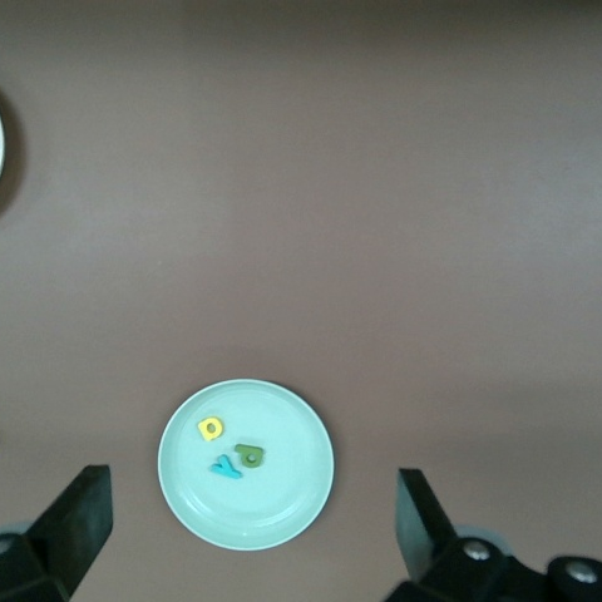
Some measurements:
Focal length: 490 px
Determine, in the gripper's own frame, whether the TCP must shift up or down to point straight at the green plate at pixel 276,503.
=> down
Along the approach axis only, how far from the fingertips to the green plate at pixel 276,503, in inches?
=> 14.8 inches
